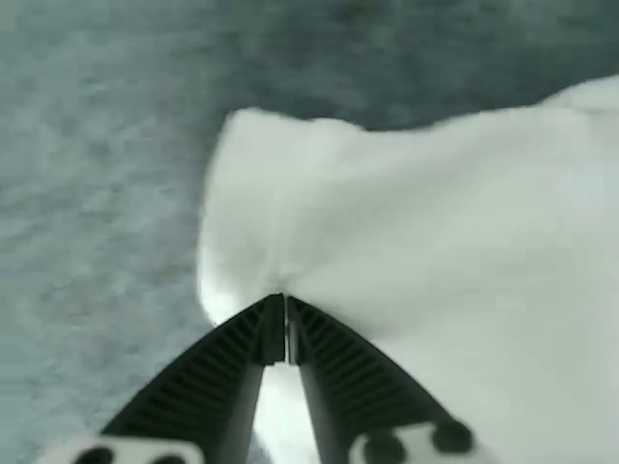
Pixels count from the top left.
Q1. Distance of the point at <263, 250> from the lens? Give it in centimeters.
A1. About 12.0 centimeters

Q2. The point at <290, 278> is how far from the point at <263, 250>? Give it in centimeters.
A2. About 1.1 centimeters

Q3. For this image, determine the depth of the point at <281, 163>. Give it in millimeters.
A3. About 112 millimeters

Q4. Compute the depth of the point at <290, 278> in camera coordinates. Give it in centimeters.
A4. About 12.3 centimeters

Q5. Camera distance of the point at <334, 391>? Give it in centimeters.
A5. About 9.3 centimeters

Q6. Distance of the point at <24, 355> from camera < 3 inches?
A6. No

